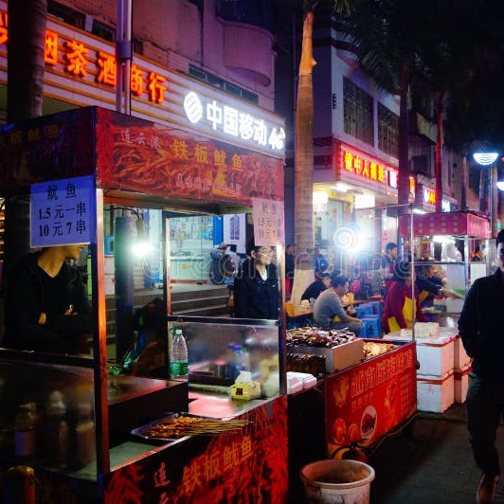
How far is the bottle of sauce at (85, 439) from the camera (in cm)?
326.0
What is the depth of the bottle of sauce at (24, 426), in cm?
343.0
